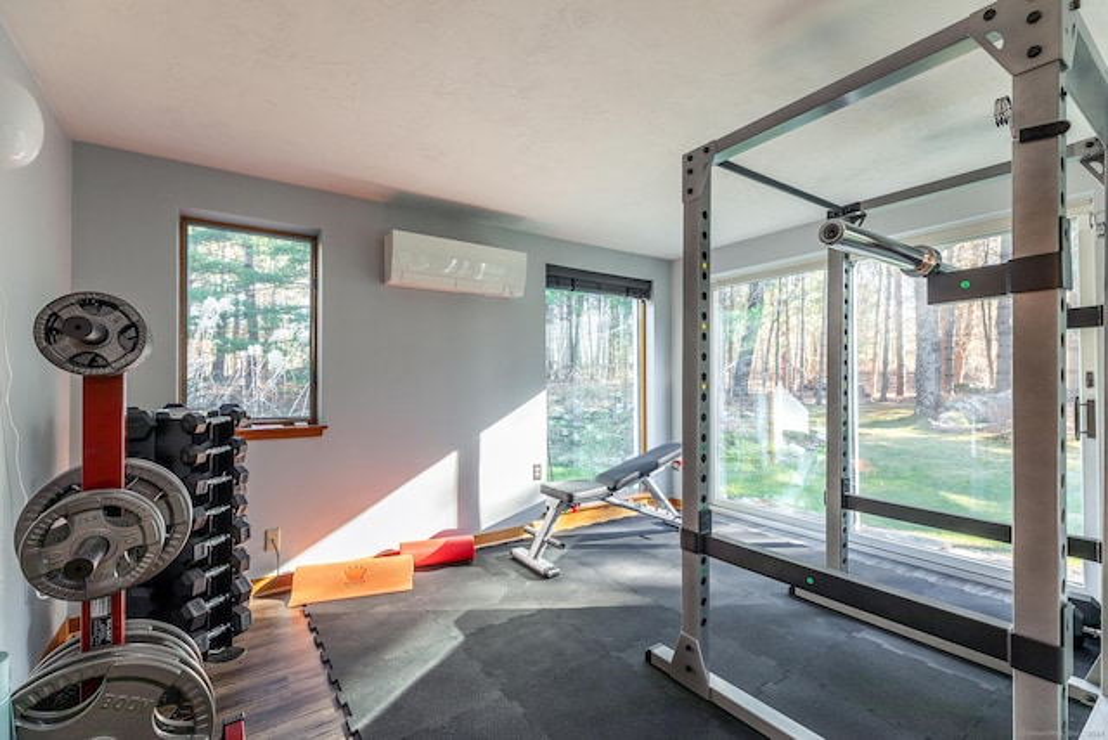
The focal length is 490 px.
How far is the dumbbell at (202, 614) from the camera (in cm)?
184.0
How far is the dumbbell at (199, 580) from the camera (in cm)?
183.6
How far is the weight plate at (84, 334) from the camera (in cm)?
121.8
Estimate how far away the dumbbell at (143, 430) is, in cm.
180.0
